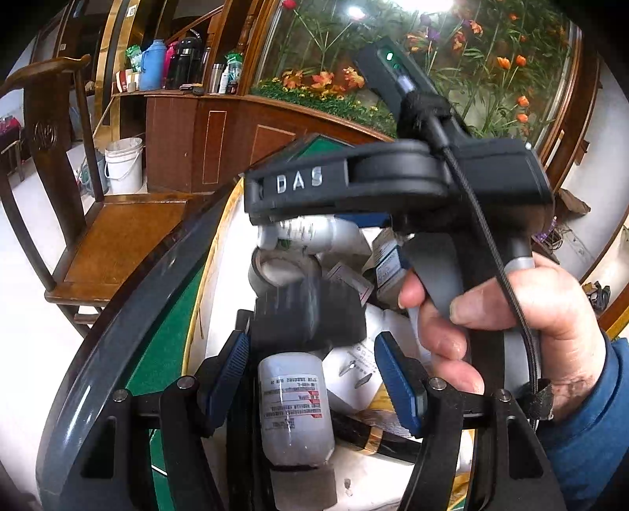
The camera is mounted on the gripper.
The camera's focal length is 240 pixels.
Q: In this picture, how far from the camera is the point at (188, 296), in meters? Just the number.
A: 0.16
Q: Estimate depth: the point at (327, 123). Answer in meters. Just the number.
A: 1.08
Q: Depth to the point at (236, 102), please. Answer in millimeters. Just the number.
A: 1038
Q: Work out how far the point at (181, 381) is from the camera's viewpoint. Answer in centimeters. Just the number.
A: 7
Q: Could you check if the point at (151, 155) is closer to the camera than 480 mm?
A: no
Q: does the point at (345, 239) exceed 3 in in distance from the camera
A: yes
